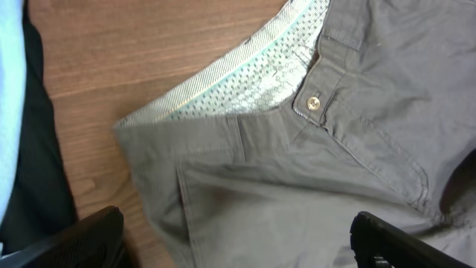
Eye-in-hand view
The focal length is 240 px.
Q1. How much farther forward along the gripper's axis is the black garment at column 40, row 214 than the fingertips in mm?
A1. 98 millimeters

Q2. lateral offset of the grey cloth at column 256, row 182 from the end effector's fingertips. [mm]
A2. right 21 millimeters

Q3. how much do we shift the wrist sideways to center the fingers on the black garment
[mm]
A3. left 187 millimeters

Q4. Distance of the grey cloth from the lens in mm?
A4. 272 millimeters

